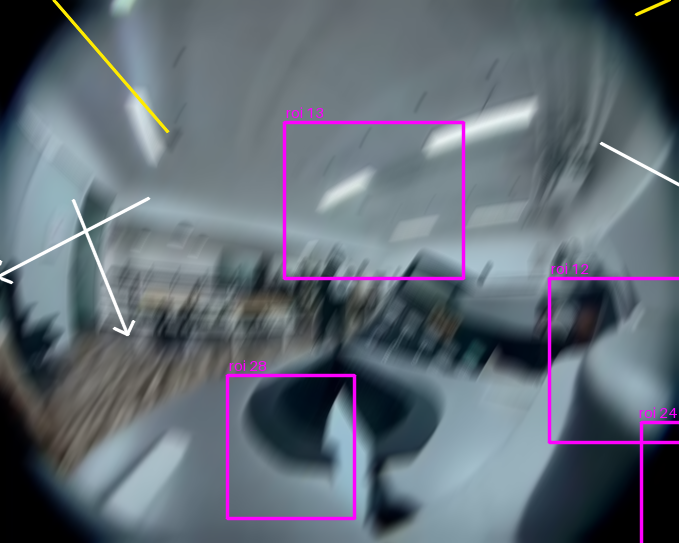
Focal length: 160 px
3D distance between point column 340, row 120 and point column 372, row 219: 336 centimeters
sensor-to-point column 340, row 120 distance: 190 centimeters
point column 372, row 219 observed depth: 502 centimeters
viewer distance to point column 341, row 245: 482 centimeters
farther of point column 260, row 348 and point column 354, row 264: point column 354, row 264
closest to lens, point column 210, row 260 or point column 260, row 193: point column 260, row 193
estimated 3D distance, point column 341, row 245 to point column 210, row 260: 532 centimeters
